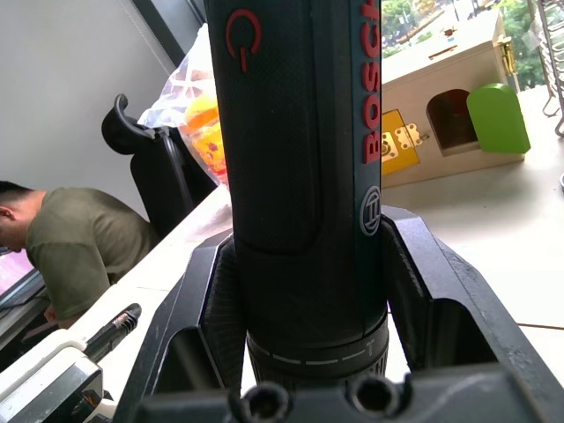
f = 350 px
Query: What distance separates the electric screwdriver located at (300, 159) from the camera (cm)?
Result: The electric screwdriver located at (300, 159) lies at roughly 6.4 centimeters from the camera.
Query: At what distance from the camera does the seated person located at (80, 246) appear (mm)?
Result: The range from the camera to the seated person located at (80, 246) is 828 millimeters.
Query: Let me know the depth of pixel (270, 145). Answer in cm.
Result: Pixel (270, 145) lies at roughly 6.4 centimeters from the camera.
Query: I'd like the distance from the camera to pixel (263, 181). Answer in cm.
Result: From where the picture was taken, pixel (263, 181) is about 6.7 centimeters away.
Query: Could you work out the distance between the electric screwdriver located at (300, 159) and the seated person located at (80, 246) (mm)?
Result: Between the electric screwdriver located at (300, 159) and the seated person located at (80, 246), the distance is 914 millimeters.
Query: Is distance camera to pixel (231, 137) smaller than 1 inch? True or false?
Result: false
